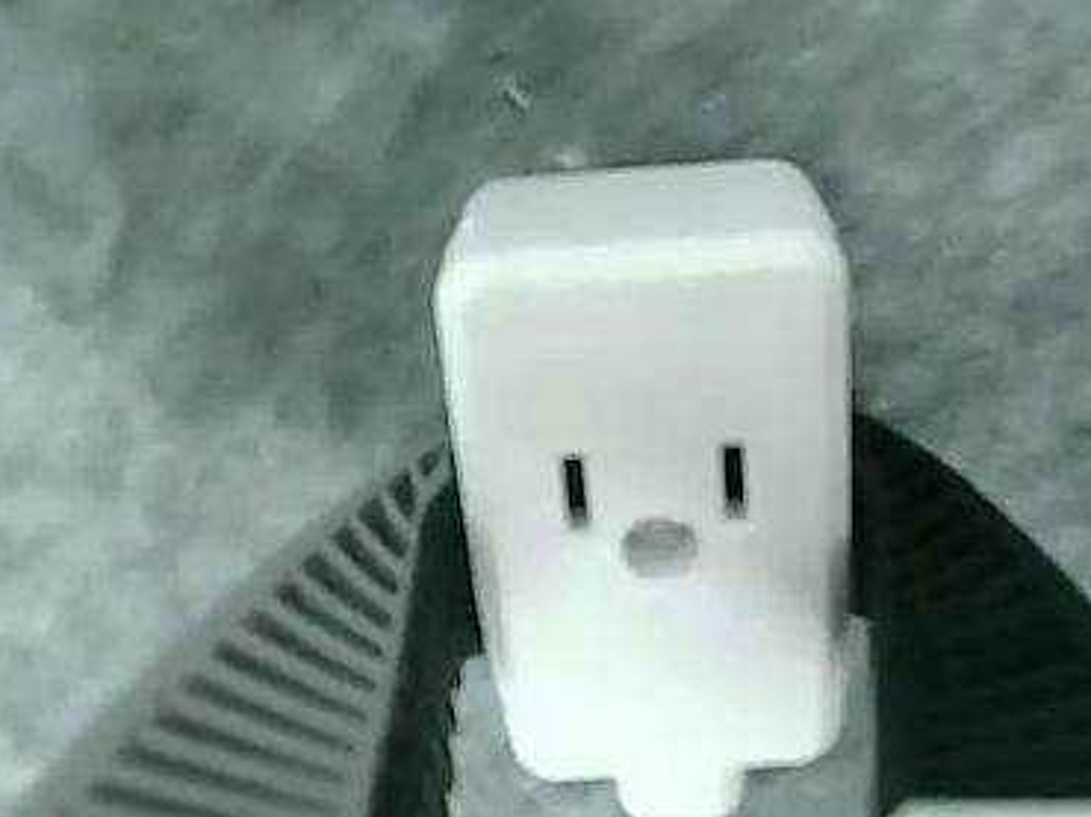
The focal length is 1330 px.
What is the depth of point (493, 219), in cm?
10.4
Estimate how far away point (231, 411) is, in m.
0.124
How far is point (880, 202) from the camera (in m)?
0.113
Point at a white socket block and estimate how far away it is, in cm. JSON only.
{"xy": [641, 322], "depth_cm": 9.9}
